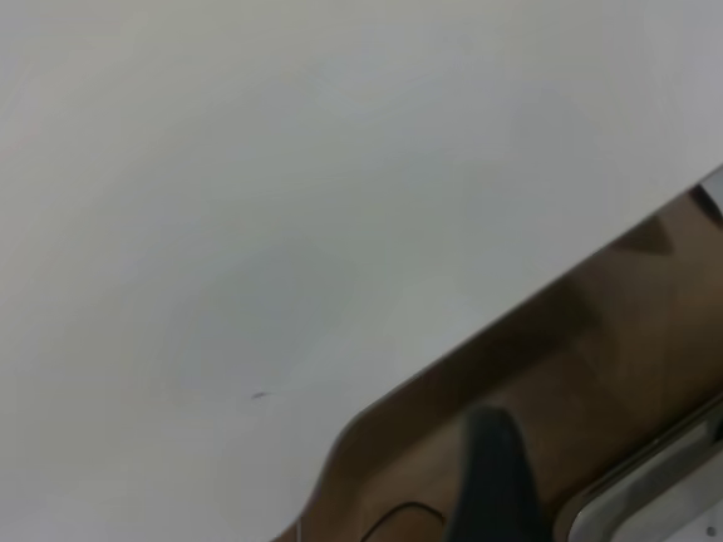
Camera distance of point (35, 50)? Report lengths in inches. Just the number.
15.9
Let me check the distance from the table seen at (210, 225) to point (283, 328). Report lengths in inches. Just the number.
2.5
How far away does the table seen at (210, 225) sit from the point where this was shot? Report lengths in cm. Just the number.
37.9
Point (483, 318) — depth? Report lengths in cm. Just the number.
35.7
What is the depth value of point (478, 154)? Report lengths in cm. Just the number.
38.5
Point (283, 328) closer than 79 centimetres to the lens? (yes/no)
yes
